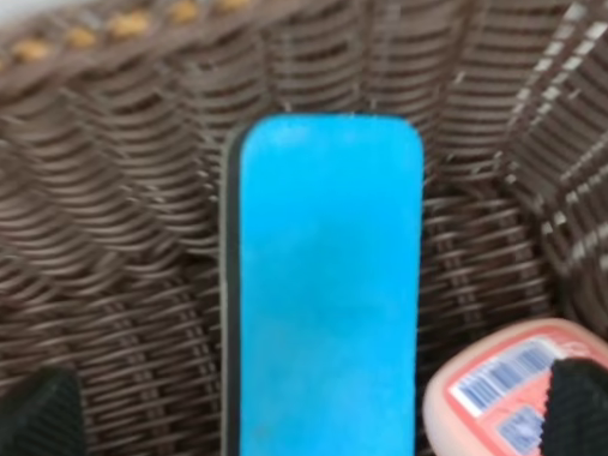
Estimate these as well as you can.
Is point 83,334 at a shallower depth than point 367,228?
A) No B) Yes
A
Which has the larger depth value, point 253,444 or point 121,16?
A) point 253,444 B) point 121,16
A
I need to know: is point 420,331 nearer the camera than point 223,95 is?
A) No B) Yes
A
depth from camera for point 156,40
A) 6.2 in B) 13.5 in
A
